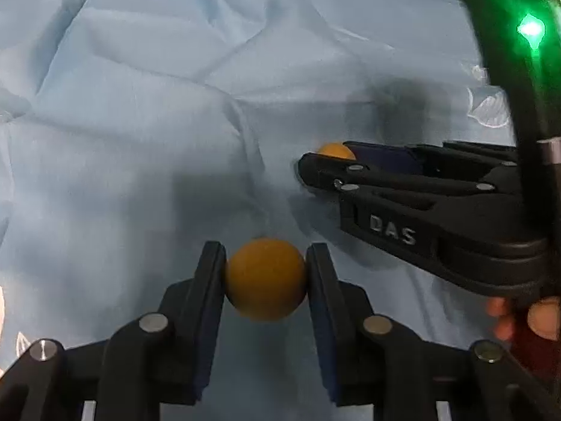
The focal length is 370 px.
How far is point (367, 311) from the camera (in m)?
0.084
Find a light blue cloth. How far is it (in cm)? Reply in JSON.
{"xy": [143, 87], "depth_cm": 20.0}
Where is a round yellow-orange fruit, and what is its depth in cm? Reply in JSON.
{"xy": [267, 271], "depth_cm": 10.3}
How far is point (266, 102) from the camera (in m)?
0.215
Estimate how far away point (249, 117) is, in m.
0.213
